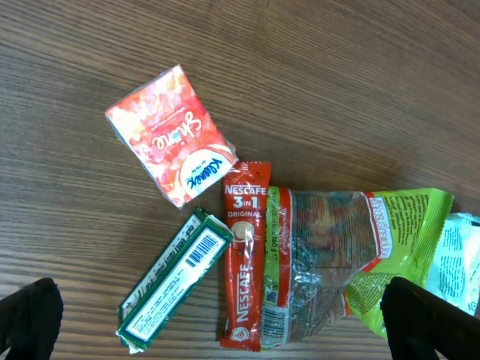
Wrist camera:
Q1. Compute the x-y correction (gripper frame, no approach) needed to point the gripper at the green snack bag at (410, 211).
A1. Right 15.1 cm and down 6.4 cm.

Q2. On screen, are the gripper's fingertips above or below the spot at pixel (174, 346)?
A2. Above.

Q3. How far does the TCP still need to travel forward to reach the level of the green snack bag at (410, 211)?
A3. 15.2 cm.

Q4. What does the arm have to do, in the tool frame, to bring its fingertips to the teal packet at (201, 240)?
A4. Left 1.4 cm, down 5.4 cm and forward 10.0 cm.

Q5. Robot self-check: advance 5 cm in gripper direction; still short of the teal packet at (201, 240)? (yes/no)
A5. Yes.

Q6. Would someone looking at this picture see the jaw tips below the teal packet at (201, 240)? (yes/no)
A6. Yes.

